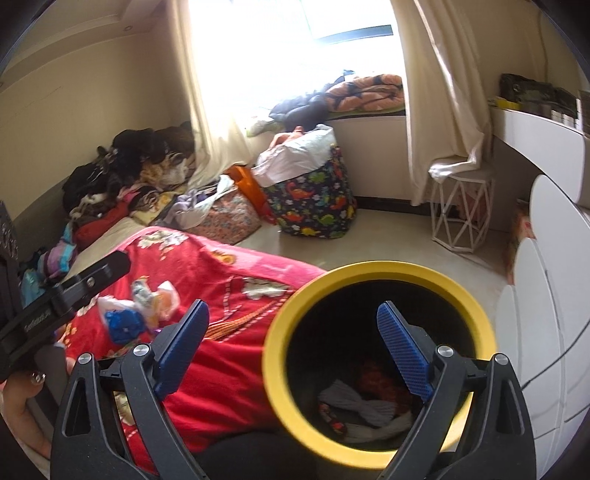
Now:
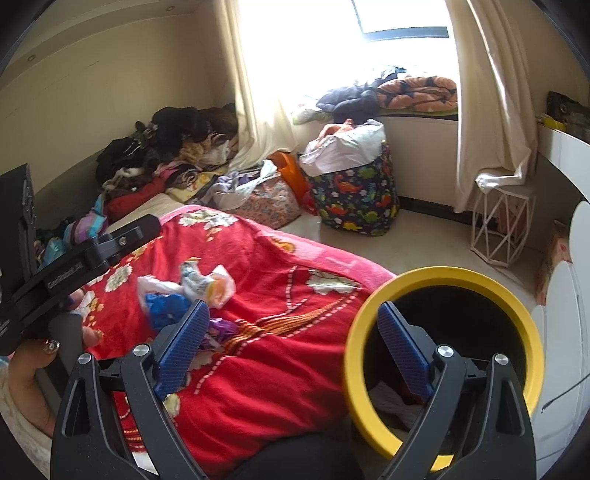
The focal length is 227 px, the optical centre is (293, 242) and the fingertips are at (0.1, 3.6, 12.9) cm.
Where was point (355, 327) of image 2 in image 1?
[274, 328]
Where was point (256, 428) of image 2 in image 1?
[201, 425]
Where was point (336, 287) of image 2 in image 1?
[267, 291]
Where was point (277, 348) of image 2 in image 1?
[213, 351]
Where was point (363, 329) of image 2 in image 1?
[282, 329]
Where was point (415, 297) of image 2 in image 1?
[345, 293]
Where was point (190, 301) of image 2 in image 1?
[141, 315]
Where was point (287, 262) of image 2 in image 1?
[225, 273]
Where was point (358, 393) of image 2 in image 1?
[276, 390]
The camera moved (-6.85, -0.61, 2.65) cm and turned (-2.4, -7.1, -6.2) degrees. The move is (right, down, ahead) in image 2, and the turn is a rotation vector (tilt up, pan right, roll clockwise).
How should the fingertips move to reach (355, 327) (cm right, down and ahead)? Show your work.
Same point in image 1: (274, 328)
Lens distortion: too large to triangulate
Depth by eye ≈ 22.9 cm
Right of the camera ≈ 6.7 cm
Down from the camera ≈ 9.3 cm
From the fingertips = (right, down, depth) - fingertips = (6.7, 9.3, 22.9) - (0.1, 3.6, 12.9) = (6.6, 5.7, 10.0) cm
If I closed now, would that point be between the fingertips? no
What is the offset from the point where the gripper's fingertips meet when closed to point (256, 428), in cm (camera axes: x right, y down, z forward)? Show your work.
Same point in image 1: (201, 425)
Lens distortion: too large to triangulate
Depth by eye ≈ 18.5 cm
Right of the camera ≈ -4.1 cm
Down from the camera ≈ 20.7 cm
From the fingertips = (right, down, depth) - fingertips = (-4.1, 20.7, 18.5) - (0.1, 3.6, 12.9) = (-4.2, 17.1, 5.6) cm
If I closed now, would that point be between the fingertips? no
